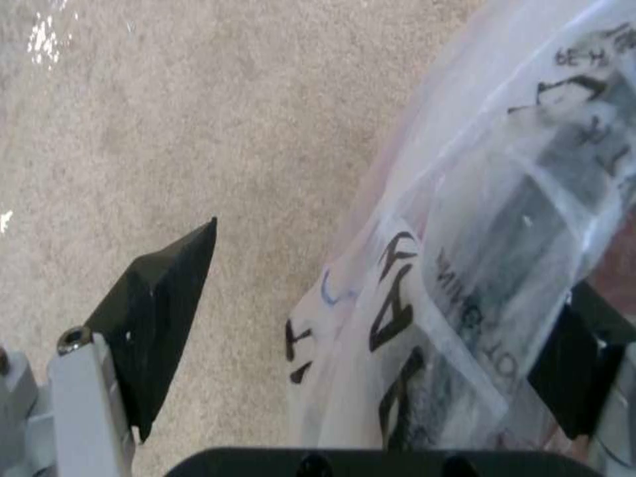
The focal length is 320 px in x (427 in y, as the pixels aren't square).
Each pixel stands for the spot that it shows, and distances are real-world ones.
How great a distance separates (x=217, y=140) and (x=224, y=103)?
3.0cm

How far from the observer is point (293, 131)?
0.332m

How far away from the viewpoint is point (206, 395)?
0.348 meters

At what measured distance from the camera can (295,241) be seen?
0.334 metres

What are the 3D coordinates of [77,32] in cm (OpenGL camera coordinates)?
(-26.9, 17.2, -35.8)

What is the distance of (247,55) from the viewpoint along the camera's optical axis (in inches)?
13.16

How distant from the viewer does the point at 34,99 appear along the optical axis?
366 mm

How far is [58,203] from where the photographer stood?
36.4 centimetres

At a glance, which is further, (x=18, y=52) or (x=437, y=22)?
(x=18, y=52)

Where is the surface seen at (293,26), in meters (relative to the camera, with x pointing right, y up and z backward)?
(-0.025, 0.161, -0.327)

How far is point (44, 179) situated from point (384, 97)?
0.386 meters

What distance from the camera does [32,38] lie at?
364mm

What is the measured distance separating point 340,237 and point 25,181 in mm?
368

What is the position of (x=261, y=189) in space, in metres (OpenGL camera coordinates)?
(-0.059, 0.037, -0.336)

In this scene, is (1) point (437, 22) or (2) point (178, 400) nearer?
(1) point (437, 22)

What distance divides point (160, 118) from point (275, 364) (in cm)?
23.4

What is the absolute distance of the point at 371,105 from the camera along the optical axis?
321 mm

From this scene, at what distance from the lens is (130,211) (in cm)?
35.4

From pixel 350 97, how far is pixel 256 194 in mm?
121

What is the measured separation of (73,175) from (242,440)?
29.2 cm

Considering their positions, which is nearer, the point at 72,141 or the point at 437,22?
the point at 437,22
